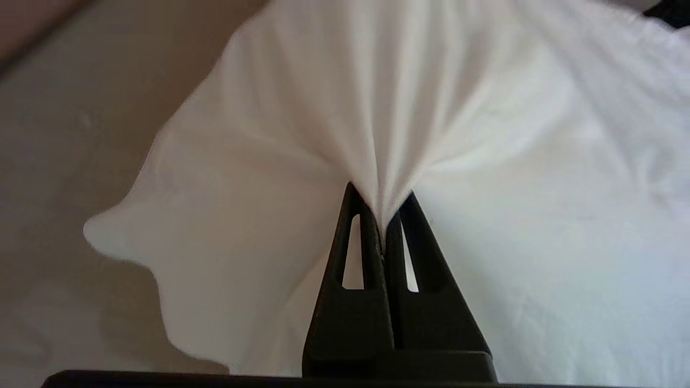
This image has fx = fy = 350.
Is the distance from the camera to the surface at (34, 243) greater than the distance to the surface at (54, 44)? Write 1 for yes and 0 for no. Answer: 0
Along the viewing direction, how far away is the surface at (40, 41)? Answer: 92.5 centimetres
In terms of depth, which comes first from the camera: the surface at (7, 268) or the surface at (64, 157)? Answer: the surface at (7, 268)
What distance separates the surface at (16, 313) from the camera? Answer: 58.3 centimetres
Camera distance of the surface at (43, 220)? Answer: 67.4 centimetres
Report the point-to-point distance between the surface at (40, 41) and the surface at (7, 268). Answer: 65.7 centimetres
